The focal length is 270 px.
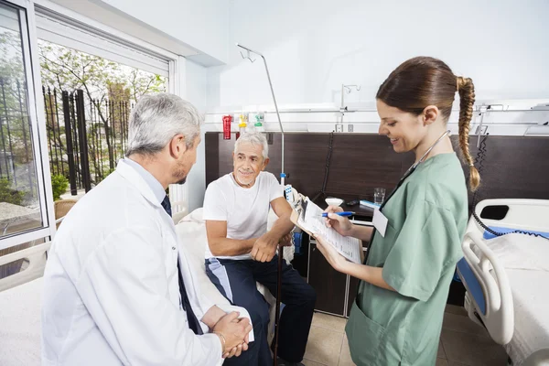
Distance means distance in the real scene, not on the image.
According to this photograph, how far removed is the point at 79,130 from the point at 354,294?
8.18 feet

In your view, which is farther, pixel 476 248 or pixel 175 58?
pixel 175 58

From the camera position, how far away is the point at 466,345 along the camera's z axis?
185 cm

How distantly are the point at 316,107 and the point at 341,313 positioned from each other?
172 centimetres

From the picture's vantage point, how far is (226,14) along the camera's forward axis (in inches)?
106

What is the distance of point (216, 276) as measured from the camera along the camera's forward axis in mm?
1485

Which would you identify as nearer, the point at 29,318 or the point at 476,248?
the point at 29,318

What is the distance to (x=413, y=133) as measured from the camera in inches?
33.5

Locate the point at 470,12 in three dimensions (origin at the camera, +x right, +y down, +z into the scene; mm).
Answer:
(1483, -1289, 2064)

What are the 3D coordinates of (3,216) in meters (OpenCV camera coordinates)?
(-1.56, 0.19, 1.58)

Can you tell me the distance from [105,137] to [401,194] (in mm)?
2443

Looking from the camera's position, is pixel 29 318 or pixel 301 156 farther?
pixel 301 156

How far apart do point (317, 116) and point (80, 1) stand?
1818 mm

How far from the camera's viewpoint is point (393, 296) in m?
0.88

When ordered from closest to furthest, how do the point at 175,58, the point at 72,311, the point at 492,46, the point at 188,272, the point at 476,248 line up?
the point at 72,311 < the point at 188,272 < the point at 476,248 < the point at 492,46 < the point at 175,58

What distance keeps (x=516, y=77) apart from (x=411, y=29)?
852 millimetres

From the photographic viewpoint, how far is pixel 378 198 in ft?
7.61

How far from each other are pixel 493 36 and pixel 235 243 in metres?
2.40

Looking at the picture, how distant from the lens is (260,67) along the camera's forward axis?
8.82 ft

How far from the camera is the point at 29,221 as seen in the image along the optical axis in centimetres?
168

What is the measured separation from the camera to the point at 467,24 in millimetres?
2082

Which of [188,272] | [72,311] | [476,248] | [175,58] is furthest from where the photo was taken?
[175,58]

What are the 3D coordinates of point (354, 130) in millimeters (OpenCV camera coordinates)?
(703, -462, 2398)
